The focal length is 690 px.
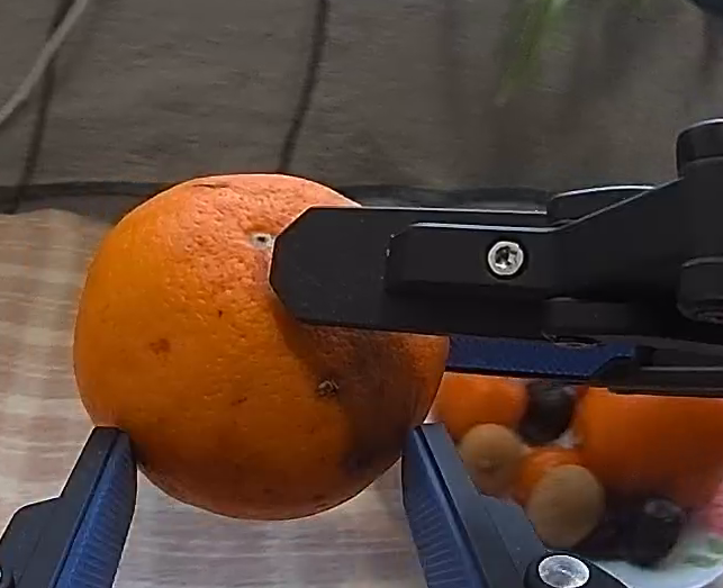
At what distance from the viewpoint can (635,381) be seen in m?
0.152

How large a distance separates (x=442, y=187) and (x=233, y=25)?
154 mm

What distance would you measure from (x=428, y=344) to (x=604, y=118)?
31.9 cm

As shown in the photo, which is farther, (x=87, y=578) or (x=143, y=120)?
(x=143, y=120)

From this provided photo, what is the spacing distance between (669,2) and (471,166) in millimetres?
161

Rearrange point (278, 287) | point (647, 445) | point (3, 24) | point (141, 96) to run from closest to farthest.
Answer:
1. point (278, 287)
2. point (647, 445)
3. point (3, 24)
4. point (141, 96)

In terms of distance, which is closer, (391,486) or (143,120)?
(391,486)

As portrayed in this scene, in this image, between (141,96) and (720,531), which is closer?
(720,531)

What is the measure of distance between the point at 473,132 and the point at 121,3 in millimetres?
203

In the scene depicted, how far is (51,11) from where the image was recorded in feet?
0.935

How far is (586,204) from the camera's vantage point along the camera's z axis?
0.090 meters

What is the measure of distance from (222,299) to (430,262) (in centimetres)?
3.9

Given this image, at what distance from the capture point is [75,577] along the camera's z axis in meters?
0.077

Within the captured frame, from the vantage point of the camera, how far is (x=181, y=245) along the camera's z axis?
0.391ft

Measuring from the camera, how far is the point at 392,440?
124mm

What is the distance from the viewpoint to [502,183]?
412mm

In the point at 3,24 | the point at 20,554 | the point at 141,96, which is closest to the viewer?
the point at 20,554

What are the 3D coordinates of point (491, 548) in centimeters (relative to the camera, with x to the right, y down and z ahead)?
(1.8, 3.4, 8.7)

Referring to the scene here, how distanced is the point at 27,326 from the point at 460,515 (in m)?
0.229

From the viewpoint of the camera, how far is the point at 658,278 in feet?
0.230

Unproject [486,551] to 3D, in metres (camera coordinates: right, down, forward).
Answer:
(0.017, 0.034, 0.087)

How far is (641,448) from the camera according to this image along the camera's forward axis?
241mm

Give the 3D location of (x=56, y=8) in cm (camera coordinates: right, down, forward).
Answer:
(-14.2, -13.6, 28.5)
